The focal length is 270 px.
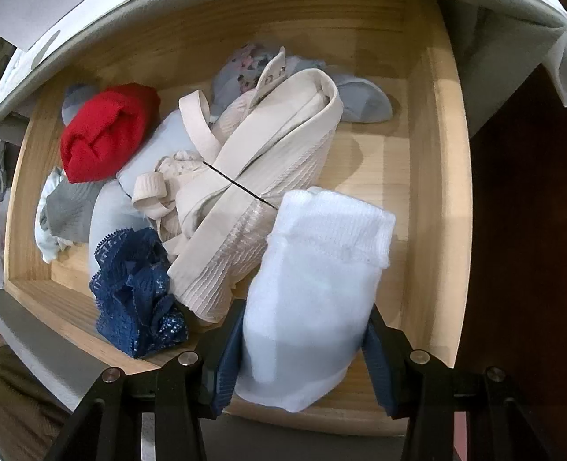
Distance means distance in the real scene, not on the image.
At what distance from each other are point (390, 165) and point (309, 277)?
11.7 cm

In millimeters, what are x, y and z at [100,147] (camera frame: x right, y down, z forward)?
(-119, -54, 140)

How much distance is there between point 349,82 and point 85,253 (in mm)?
287

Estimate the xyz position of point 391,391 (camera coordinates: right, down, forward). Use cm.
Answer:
(3.0, 4.6, 6.3)

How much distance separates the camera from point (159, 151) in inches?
6.17

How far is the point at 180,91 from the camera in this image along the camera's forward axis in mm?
222

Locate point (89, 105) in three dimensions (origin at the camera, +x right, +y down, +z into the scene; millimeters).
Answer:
(-124, -78, 125)

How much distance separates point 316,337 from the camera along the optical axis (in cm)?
9.2

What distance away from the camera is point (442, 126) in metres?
0.11

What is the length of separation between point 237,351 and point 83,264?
237mm

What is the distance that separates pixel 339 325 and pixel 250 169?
0.08m

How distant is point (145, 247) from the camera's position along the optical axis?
0.457 feet

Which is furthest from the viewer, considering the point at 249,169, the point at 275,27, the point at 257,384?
the point at 275,27

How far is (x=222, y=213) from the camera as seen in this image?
132 millimetres

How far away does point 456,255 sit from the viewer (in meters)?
0.10

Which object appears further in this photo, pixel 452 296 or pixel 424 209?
pixel 424 209

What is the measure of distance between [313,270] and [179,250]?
0.253ft

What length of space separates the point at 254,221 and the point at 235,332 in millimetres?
60

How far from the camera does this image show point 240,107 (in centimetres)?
14.2

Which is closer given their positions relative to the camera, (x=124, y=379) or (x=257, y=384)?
(x=124, y=379)

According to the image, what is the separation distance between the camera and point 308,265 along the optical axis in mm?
95

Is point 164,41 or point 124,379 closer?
point 124,379

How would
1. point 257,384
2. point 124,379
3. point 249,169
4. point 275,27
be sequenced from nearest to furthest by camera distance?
point 124,379, point 257,384, point 249,169, point 275,27
